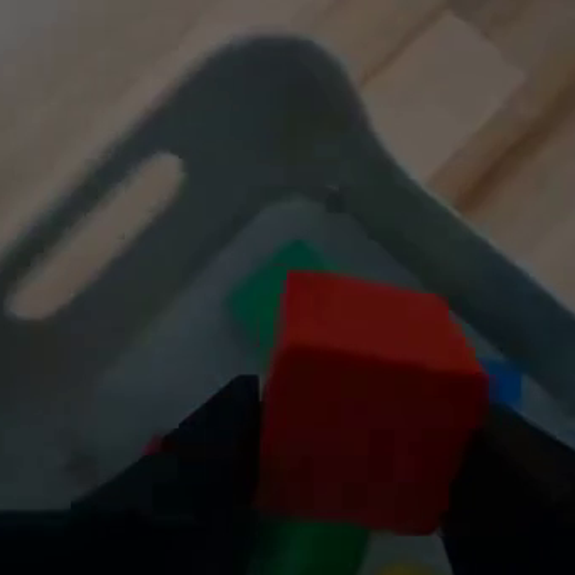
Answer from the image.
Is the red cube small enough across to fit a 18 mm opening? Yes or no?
no
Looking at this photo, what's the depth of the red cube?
It's 81 mm away.
